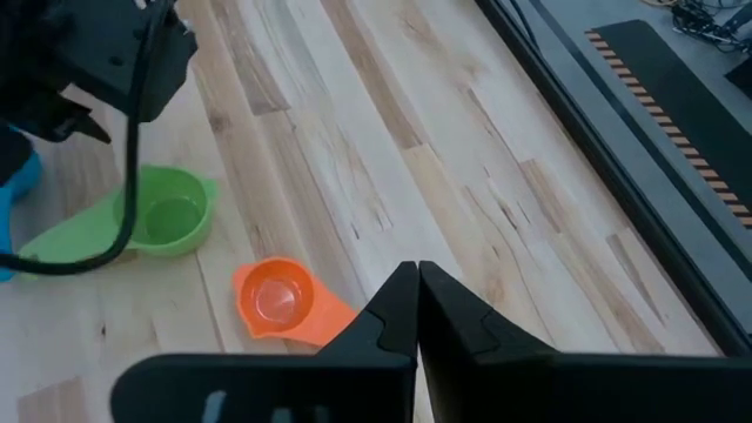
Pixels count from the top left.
which way does the green cup move in the image to get to the small orange-red plastic scoop-cup, up or down? Return JSON. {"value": "down"}
Seen from the wrist camera, is moving the small orange-red plastic scoop-cup toward the green cup a move to the right or to the left? Return JSON. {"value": "left"}
